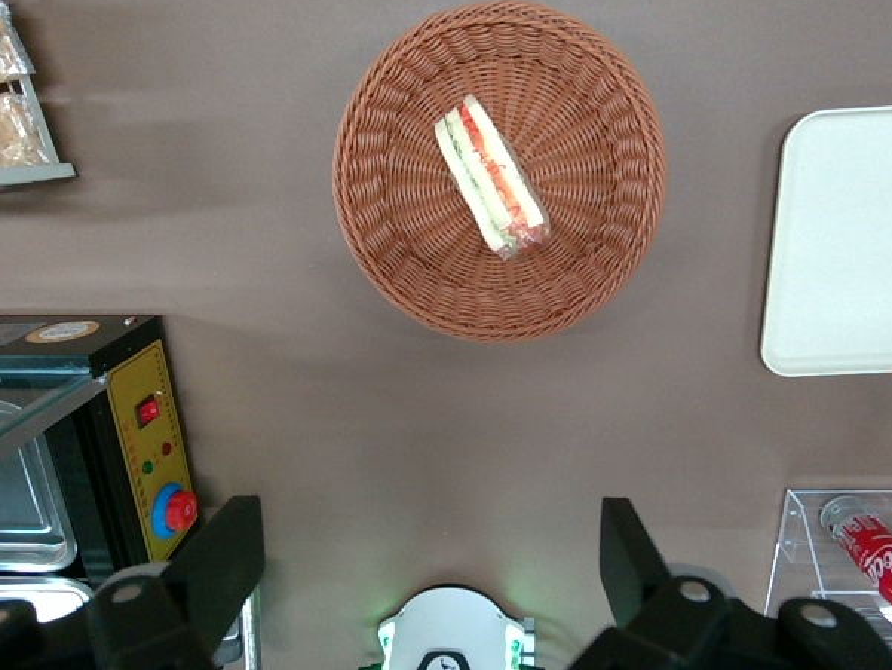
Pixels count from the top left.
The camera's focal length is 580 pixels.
1. please estimate depth for the basket at (391, 225)
~56.2 cm.
2. Alignment to the basket at (391, 225), two components please: lateral and vertical.
Left: 7.1 cm / up: 7.8 cm.
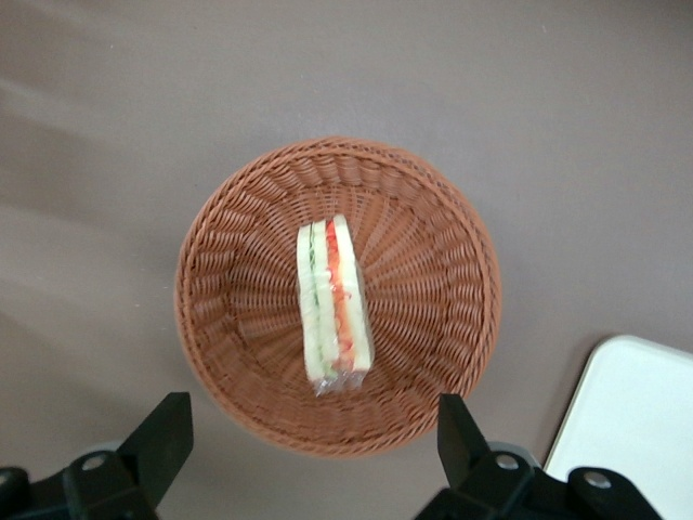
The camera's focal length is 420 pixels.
3. please estimate depth for the tray at (639, 424)
~44.3 cm.
4. Alignment to the tray at (639, 424), two components please: lateral and vertical.
Right: 32.1 cm / down: 16.0 cm.
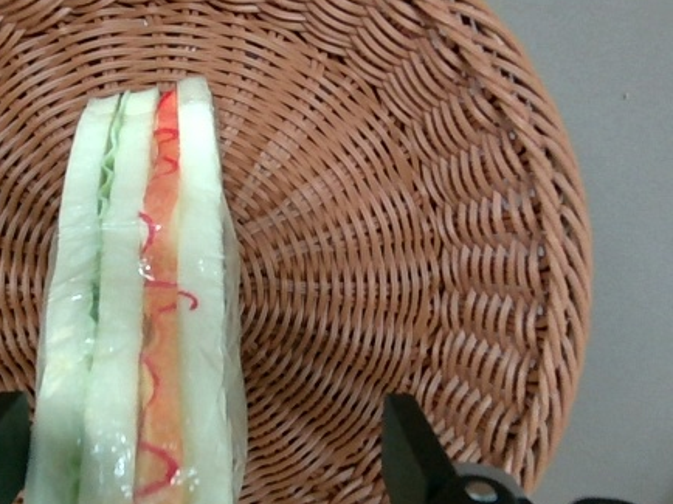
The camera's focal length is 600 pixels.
5. please estimate depth for the sandwich at (137, 341)
~15.3 cm.
6. Alignment to the sandwich at (137, 341), two components please: lateral and vertical.
Left: 1.8 cm / up: 2.1 cm.
